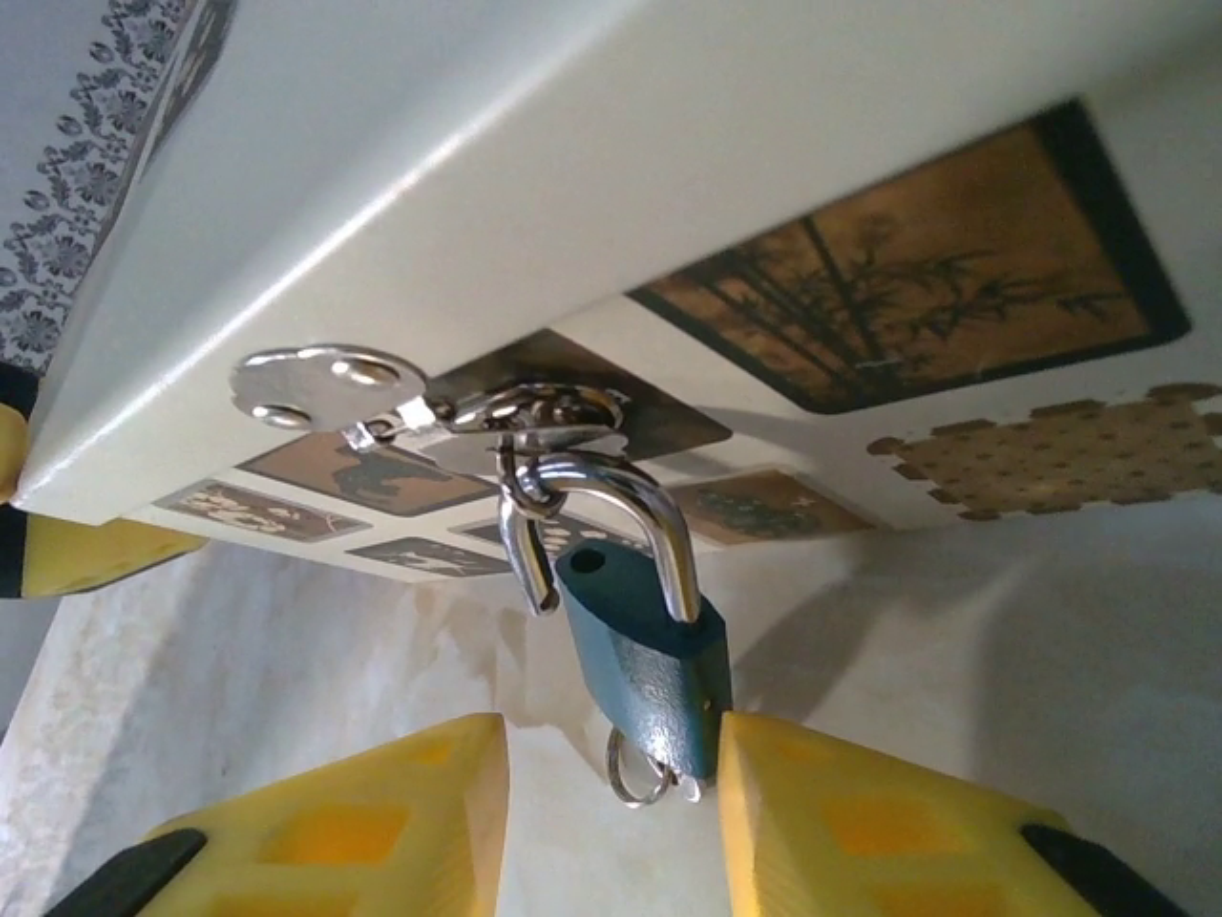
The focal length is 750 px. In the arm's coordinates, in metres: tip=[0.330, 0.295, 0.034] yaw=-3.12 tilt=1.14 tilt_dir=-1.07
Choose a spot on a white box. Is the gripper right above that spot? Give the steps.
White box: at (478, 153)
Going straight down, the gripper lands at: (647, 754)
Gap right in the picture ≈ 0.042 m (measured in the arm's xy plane; from this camera angle, the point appears left of the landing spot)
Gap up in the picture ≈ 0.026 m
Picture right, in the arm's axes = (cos(yaw), sin(yaw)) = (cos(-3.12), sin(-3.12)) = (-1.000, -0.022)
Picture up, in the arm's axes = (-sin(yaw), cos(yaw)) = (0.022, -1.000)
Move = gap right × picture right + gap up × picture up = 0.042 × (-1.000, -0.022) + 0.026 × (0.022, -1.000) = (-0.041, -0.027) m
Goal = tip + move = (0.330, 0.295) + (-0.041, -0.027) = (0.289, 0.268) m
Length of the move = √((-0.041)² + (-0.027)²) = 0.049 m
Lined up (within 0.02 m)? 0.049 ≥ 0.02, so no
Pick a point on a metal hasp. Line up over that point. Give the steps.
Metal hasp: at (373, 388)
Going straight down, the gripper lands at: (647, 754)
Gap right in the picture ≈ 0.009 m (measured in the arm's xy plane; from this camera angle, the point appears left of the landing spot)
Gap up in the picture ≈ 0.030 m
Picture right, in the arm's axes = (cos(yaw), sin(yaw)) = (cos(-3.12), sin(-3.12)) = (-1.000, -0.022)
Picture up, in the arm's axes = (-sin(yaw), cos(yaw)) = (0.022, -1.000)
Move = gap right × picture right + gap up × picture up = 0.009 × (-1.000, -0.022) + 0.030 × (0.022, -1.000) = (-0.008, -0.030) m
Goal = tip + move = (0.330, 0.295) + (-0.008, -0.030) = (0.322, 0.265) m
Length of the move = √((-0.008)² + (-0.030)²) = 0.031 m
Lined up already (within 0.02 m)? 0.031 ≥ 0.02, so no
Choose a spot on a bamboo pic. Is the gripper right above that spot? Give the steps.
Bamboo pic: at (898, 287)
Going straight down, the gripper lands at: (647, 754)
Gap right in the picture ≈ 0.055 m
Gap up in the picture ≈ 0.024 m
Picture right, in the arm's axes = (cos(yaw), sin(yaw)) = (cos(-3.12), sin(-3.12)) = (-1.000, -0.022)
Picture up, in the arm's axes = (-sin(yaw), cos(yaw)) = (0.022, -1.000)
Move = gap right × picture right + gap up × picture up = 0.055 × (-1.000, -0.022) + 0.024 × (0.022, -1.000) = (-0.054, -0.025) m
Goal = tip + move = (0.330, 0.295) + (-0.054, -0.025) = (0.276, 0.270) m
Length of the move = √((-0.054)² + (-0.025)²) = 0.060 m
Lined up (within 0.02 m)? 0.060 ≥ 0.02, so no
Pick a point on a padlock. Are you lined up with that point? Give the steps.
Padlock: at (640, 660)
Going straight down, the gripper lands at: (647, 754)
Gap right in the picture ≈ 0.009 m
Gap up in the picture ≈ 0.009 m
Picture right, in the arm's axes = (cos(yaw), sin(yaw)) = (cos(-3.12), sin(-3.12)) = (-1.000, -0.022)
Picture up, in the arm's axes = (-sin(yaw), cos(yaw)) = (0.022, -1.000)
Move = gap right × picture right + gap up × picture up = 0.009 × (-1.000, -0.022) + 0.009 × (0.022, -1.000) = (-0.009, -0.009) m
Goal = tip + move = (0.330, 0.295) + (-0.009, -0.009) = (0.321, 0.286) m
Length of the move = √((-0.009)² + (-0.009)²) = 0.013 m
Lined up (within 0.02 m)? 0.013 < 0.02, so yes
